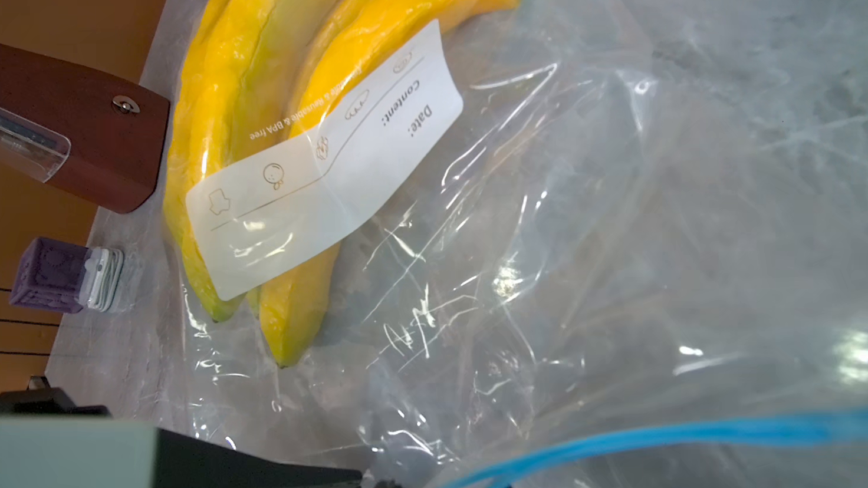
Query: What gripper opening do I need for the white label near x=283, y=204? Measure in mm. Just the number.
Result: 45
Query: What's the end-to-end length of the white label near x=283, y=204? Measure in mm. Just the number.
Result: 118
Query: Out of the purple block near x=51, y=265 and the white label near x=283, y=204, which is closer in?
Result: white label
